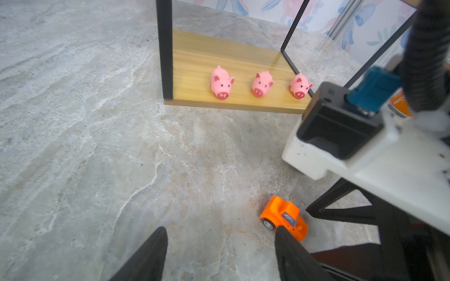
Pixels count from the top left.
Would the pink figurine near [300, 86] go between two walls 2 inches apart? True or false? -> True.
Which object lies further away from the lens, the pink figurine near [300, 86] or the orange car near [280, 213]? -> The pink figurine.
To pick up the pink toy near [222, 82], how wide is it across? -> 1.4 inches.
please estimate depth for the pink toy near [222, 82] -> 9.0 inches.
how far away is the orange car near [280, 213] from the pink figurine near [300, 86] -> 9.0 inches.
